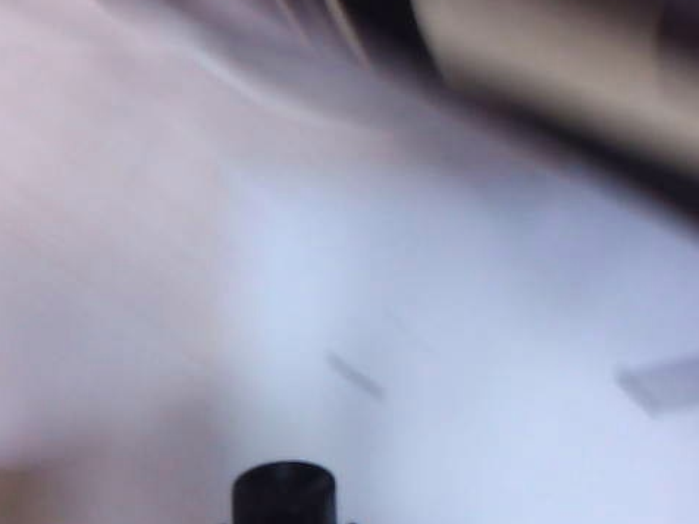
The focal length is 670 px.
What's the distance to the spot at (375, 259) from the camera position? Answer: 22.1 centimetres.
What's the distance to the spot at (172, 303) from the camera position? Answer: 23.2 centimetres.
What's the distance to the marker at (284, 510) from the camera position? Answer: 8.5 centimetres.
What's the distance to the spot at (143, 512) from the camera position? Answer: 22.2 centimetres.
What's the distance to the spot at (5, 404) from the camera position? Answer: 23.9 centimetres.
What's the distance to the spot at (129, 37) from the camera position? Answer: 25.0 centimetres.
